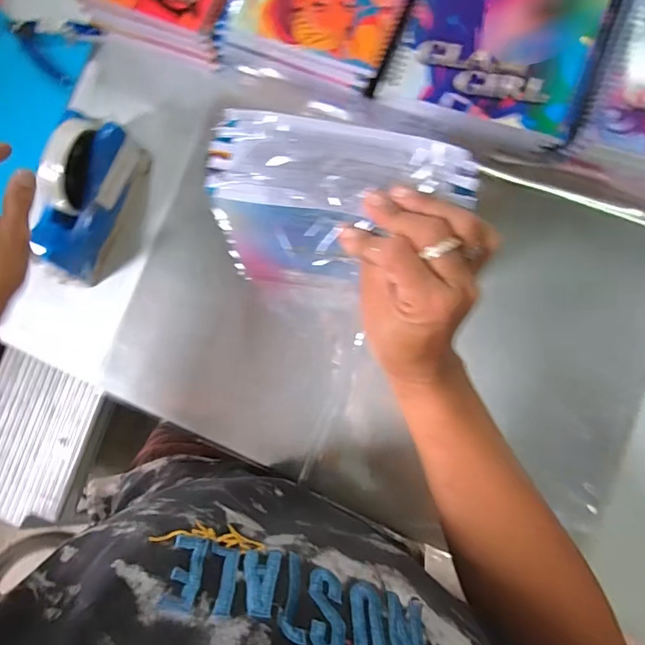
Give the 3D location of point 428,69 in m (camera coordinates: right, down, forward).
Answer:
(0.086, -0.224, 0.446)

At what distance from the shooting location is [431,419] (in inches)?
12.45

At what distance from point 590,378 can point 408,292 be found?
301 mm

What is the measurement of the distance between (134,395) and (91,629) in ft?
1.010

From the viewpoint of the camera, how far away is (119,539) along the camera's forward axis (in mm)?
234

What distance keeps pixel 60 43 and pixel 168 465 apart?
50.3 cm

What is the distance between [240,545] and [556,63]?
46.0 cm

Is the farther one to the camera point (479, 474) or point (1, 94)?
point (1, 94)

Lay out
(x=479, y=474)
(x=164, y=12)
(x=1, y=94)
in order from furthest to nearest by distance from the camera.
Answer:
(x=1, y=94), (x=164, y=12), (x=479, y=474)

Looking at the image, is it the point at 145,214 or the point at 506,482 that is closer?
the point at 506,482

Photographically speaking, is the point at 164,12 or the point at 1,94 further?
the point at 1,94

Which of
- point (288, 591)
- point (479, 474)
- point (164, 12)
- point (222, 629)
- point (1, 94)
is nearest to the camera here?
point (222, 629)

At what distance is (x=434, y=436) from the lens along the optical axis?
318 mm

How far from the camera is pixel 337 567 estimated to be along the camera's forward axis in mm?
261

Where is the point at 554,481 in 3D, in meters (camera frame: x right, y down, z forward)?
(0.207, 0.150, 0.486)

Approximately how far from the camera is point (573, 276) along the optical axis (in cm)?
49.1

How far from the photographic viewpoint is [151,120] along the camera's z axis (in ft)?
1.608

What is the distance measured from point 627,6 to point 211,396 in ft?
1.659

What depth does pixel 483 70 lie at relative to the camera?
452mm

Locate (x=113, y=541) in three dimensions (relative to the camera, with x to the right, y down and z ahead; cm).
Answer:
(-11.4, 11.9, 23.4)

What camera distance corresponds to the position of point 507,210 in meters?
0.493

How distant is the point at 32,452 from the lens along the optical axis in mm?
852

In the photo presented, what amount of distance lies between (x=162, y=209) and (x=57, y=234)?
0.117m
